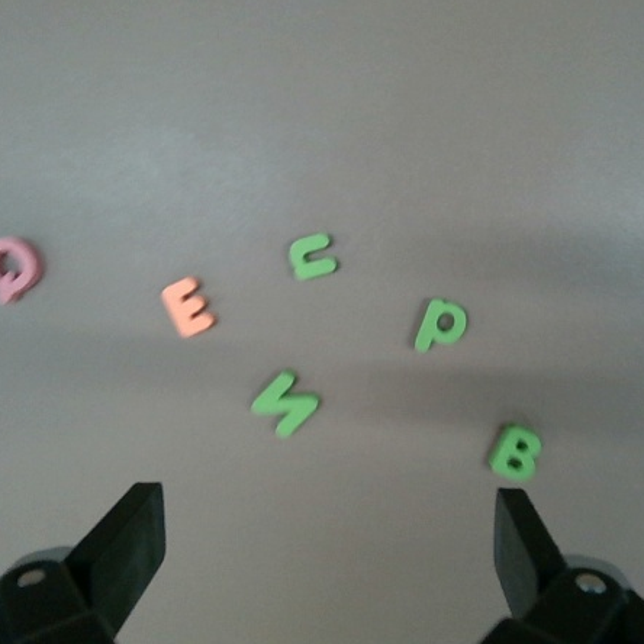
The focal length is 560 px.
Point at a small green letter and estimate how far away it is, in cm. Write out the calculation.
Position in the image: (440, 309)
Opposite edges: (423, 322), (459, 336)
Apparent span = √((459 − 423)² + (336 − 322)²) = 39 px
Actual span ≈ 2.3 cm
Distance from the camera = focal length × actual span ÷ apparent span = 560 × 2.3 ÷ 39 = 33.0 cm
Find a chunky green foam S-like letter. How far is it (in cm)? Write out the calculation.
Position in the image: (276, 401)
Opposite edges: (268, 386), (304, 422)
Apparent span = √((304 − 268)² + (422 − 386)²) = 51 px
Actual span ≈ 3.1 cm
Distance from the camera = focal length × actual span ÷ apparent span = 560 × 3.1 ÷ 51 = 34.0 cm
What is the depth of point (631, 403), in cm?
34.1
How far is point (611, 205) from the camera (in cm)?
32.4
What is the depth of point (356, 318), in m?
0.338
